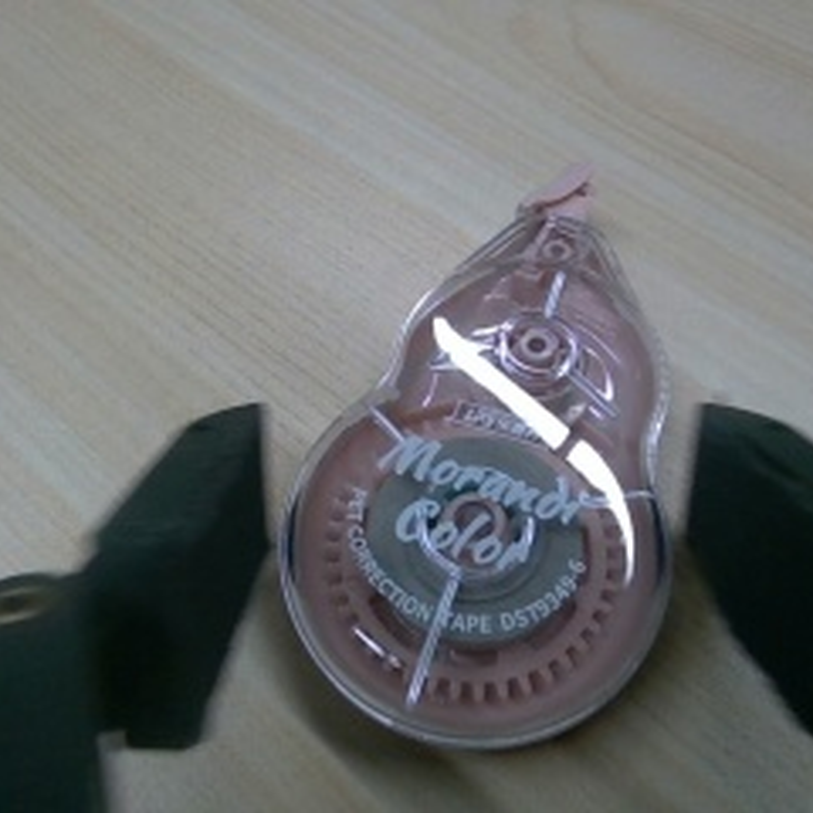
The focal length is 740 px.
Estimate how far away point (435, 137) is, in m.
0.15
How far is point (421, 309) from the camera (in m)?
0.10
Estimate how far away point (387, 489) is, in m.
0.09
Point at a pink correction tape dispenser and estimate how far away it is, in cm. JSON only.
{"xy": [496, 523], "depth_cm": 8.5}
